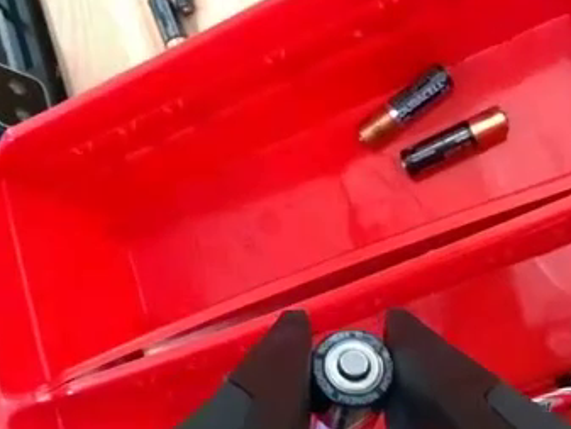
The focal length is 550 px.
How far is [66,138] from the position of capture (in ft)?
0.747

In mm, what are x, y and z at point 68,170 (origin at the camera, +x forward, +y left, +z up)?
(250, 97, 19)

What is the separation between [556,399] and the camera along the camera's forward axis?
22.5 centimetres

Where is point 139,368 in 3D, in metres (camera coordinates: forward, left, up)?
(0.187, 0.050, -0.053)

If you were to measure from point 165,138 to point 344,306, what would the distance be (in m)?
0.119

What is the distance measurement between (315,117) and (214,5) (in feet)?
0.329

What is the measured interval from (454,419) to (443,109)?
22.2 centimetres

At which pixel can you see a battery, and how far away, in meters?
[348,372], 0.089 meters

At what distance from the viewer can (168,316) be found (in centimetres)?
30.1

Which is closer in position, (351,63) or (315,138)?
(351,63)

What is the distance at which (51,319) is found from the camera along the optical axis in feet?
0.794

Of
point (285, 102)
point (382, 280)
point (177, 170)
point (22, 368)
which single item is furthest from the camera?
point (177, 170)

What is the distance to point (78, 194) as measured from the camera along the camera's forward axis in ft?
0.895

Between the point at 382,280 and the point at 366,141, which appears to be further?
the point at 366,141

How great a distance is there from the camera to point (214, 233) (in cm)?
29.8

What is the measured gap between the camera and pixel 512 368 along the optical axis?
0.241 m

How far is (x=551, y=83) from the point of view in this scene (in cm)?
25.2
